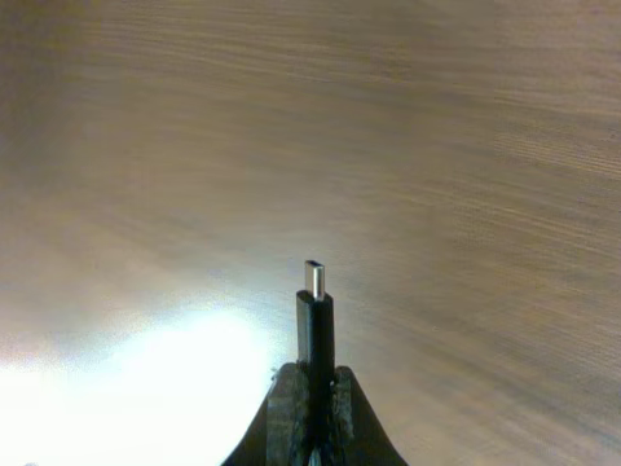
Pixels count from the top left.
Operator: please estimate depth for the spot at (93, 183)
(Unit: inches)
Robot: 18.3 inches
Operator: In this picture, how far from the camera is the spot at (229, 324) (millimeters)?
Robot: 335 millimeters
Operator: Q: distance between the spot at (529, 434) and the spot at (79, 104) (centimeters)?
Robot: 53.7 centimeters
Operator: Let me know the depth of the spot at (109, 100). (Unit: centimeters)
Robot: 45.7 centimeters
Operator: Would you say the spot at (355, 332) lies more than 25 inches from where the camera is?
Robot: No
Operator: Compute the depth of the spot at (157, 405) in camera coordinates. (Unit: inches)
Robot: 15.0 inches
